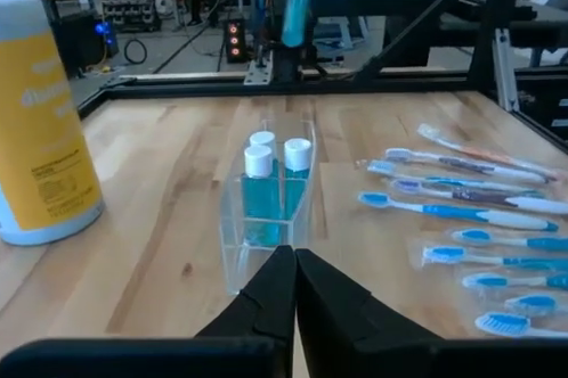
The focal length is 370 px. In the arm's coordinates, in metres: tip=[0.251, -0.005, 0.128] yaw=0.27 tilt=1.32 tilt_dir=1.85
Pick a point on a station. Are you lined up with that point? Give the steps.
Station: at (275, 206)
Spot straight below the gripper: below the picture
Offset right in the picture ≈ -0.002 m
Offset up in the picture ≈ 0.191 m
Picture right, in the arm's axes = (cos(yaw), sin(yaw)) = (cos(0.27), sin(0.27)) = (0.964, 0.267)
Picture up, in the arm's axes = (-sin(yaw), cos(yaw)) = (-0.267, 0.964)
Move = offset right × picture right + offset up × picture up = -0.002 × (0.964, 0.267) + 0.191 × (-0.267, 0.964) = (-0.053, 0.184) m
Target = tip + move = (0.251, -0.005) + (-0.053, 0.184) = (0.198, 0.179) m
Distance to move = √((-0.053)² + 0.184²) = 0.191 m
Lined up (within 0.02 m)? 0.191 ≥ 0.02, so no
